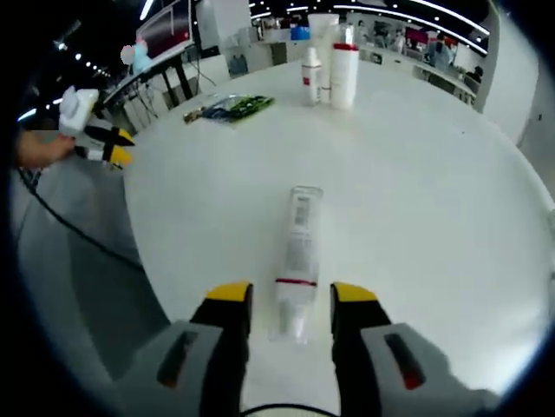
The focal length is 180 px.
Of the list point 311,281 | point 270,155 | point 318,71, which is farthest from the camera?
point 318,71

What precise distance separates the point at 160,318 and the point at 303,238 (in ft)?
0.502

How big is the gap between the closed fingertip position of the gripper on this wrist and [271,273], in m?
0.028

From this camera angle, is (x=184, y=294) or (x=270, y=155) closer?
(x=184, y=294)

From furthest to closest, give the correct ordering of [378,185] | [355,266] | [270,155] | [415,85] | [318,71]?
[415,85] → [318,71] → [270,155] → [378,185] → [355,266]

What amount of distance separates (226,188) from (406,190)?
205mm

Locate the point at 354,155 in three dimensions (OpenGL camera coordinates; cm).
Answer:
(8.2, 6.0, -21.5)

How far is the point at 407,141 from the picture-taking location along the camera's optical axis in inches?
9.28

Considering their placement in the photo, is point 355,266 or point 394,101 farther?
point 394,101

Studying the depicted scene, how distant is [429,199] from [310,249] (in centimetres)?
16.4

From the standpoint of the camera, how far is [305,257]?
0.384 feet

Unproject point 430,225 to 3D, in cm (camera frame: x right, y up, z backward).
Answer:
(15.0, -2.3, -15.0)

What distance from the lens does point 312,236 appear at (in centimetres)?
12.6

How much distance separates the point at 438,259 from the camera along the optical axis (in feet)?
0.420

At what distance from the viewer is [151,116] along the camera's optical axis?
1.215m

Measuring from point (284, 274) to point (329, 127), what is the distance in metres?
0.228

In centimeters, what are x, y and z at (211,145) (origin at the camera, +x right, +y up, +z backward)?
(-12.0, 8.9, -25.2)

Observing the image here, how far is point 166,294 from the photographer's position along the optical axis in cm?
12.6

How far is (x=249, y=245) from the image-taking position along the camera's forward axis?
0.507 ft

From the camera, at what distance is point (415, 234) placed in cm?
14.7

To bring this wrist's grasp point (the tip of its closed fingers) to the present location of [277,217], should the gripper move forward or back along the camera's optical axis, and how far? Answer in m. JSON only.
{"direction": "forward", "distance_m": 0.042}

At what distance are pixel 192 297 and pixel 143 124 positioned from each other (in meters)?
1.898

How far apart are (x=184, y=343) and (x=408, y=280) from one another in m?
0.164

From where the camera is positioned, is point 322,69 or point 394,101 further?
point 394,101

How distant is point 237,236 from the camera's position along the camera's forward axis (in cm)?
16.0

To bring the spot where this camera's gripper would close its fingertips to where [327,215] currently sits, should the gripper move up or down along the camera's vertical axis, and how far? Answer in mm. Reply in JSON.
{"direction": "up", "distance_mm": 44}

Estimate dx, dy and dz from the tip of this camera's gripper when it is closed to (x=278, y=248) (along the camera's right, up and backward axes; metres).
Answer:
(-0.020, 0.017, -0.024)
